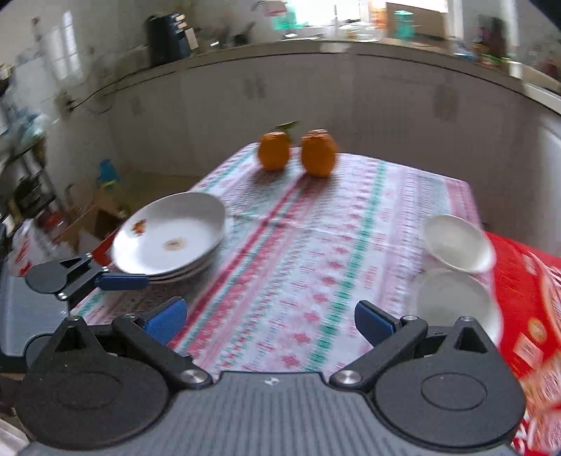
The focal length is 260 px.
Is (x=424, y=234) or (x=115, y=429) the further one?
(x=424, y=234)

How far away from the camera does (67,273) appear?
7.05 inches

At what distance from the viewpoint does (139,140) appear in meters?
1.520

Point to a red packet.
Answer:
(526, 281)

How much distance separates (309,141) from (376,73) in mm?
675

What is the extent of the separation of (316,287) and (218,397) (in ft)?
0.891

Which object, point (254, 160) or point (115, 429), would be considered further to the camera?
point (254, 160)

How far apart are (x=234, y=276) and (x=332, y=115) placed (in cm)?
94.6

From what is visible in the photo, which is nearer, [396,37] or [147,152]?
[396,37]

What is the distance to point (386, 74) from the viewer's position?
2.613 ft

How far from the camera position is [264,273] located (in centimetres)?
33.8

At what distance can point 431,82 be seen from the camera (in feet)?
2.406

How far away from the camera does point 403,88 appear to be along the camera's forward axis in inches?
31.65

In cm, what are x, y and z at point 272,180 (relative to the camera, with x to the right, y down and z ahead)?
(0.2, -12.2, 51.7)

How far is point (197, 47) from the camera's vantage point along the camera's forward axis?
1.130 m

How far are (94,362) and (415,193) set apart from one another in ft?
1.724

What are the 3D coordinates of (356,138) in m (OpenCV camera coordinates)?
(0.370, -0.446, 1.036)

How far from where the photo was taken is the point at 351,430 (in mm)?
40
